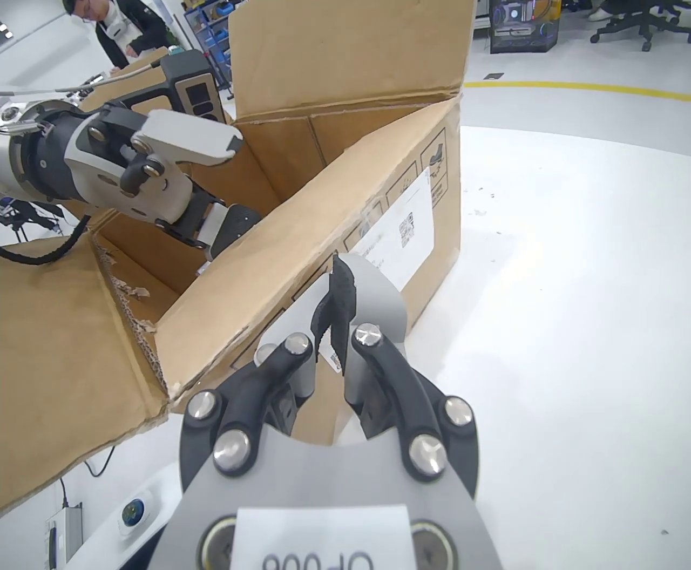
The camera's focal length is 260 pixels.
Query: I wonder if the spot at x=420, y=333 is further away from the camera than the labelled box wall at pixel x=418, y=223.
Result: yes
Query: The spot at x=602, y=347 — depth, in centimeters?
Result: Approximately 18 centimeters.
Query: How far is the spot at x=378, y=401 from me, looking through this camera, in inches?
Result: That's 3 inches.
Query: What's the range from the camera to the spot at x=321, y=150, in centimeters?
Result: Around 27 centimeters.
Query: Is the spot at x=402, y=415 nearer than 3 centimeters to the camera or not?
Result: no
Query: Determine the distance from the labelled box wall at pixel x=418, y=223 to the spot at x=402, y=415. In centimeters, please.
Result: About 14 centimeters, straight-line.
